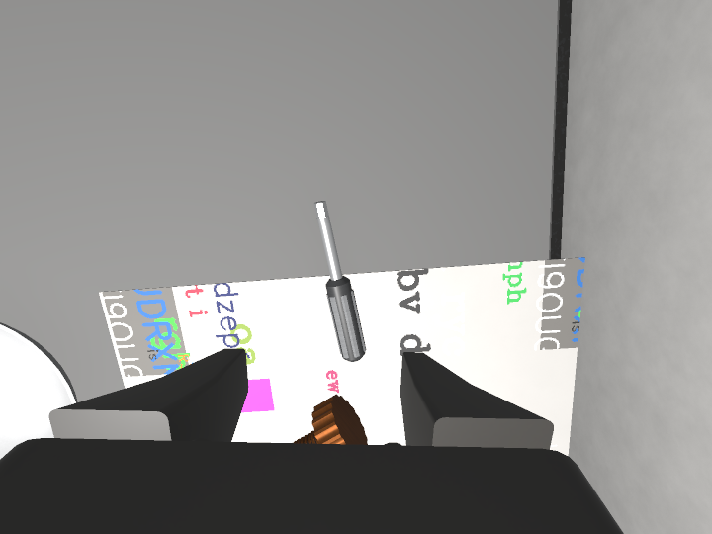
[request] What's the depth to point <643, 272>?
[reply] It's roughly 64.2 centimeters from the lens.
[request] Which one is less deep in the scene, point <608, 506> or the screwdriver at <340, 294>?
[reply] I'd say the screwdriver at <340, 294>.
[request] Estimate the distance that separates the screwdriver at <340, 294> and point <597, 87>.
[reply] roughly 73.1 centimeters
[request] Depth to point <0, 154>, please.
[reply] It's 25.2 centimeters away.
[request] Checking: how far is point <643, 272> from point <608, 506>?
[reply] It's about 52.0 centimeters.
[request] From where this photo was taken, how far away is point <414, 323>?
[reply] Roughly 28.1 centimeters.
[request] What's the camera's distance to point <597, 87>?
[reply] It's about 71.5 centimeters away.
